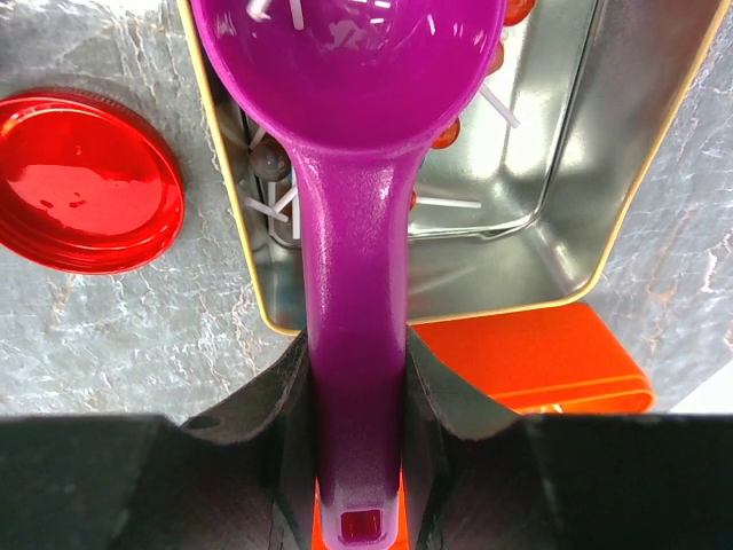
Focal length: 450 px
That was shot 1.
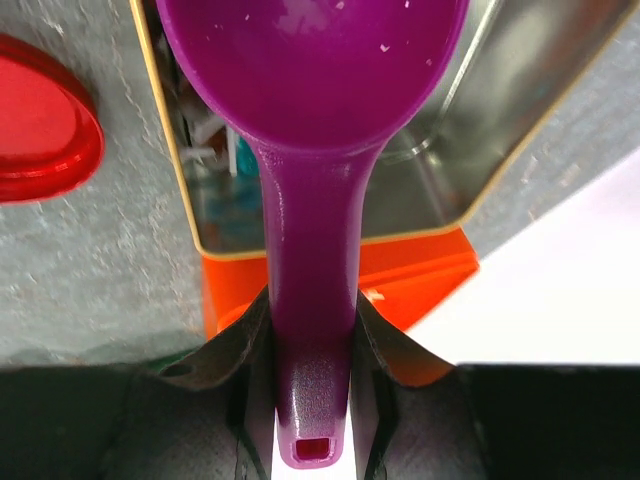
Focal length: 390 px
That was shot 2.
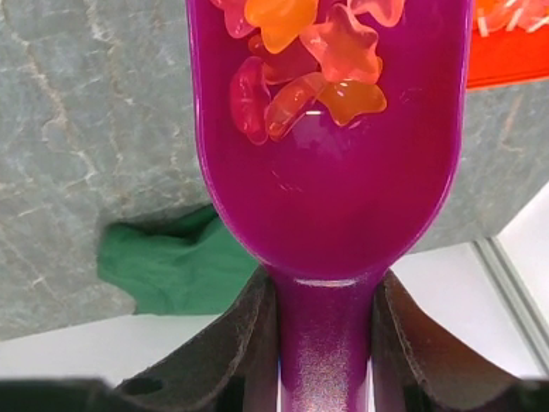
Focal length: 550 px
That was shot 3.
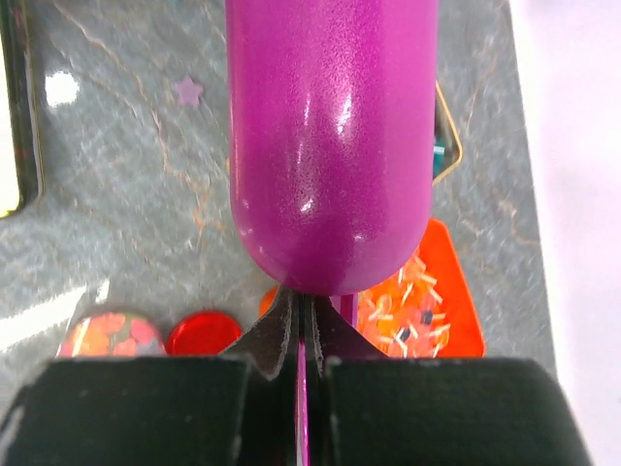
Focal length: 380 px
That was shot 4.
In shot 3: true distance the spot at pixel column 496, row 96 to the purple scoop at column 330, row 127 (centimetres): 40
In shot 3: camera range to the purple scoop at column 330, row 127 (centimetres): 12
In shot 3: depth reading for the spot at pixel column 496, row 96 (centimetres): 47
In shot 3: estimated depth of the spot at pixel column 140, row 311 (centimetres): 59
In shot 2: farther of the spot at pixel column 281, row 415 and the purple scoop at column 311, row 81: spot at pixel column 281, row 415
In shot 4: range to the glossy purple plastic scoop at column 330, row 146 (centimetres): 8
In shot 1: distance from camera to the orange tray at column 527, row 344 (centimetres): 23
